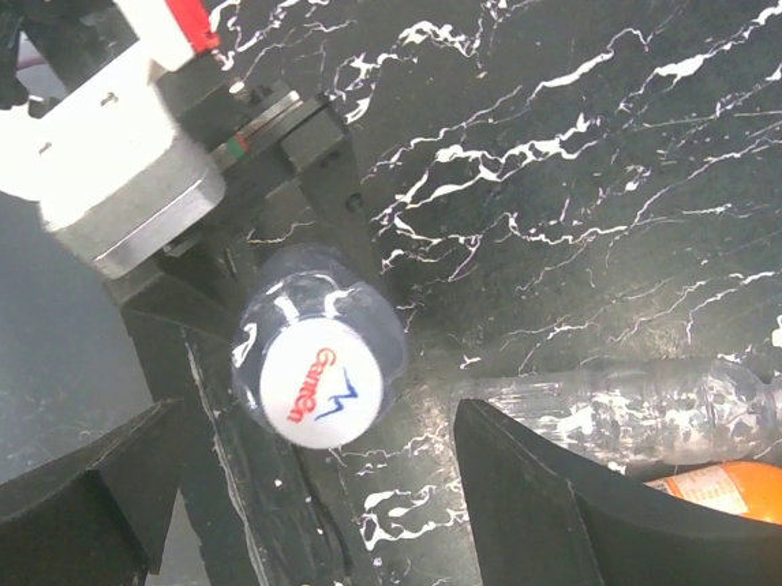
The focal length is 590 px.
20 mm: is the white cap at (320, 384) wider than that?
Yep

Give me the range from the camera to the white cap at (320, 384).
15.1 cm

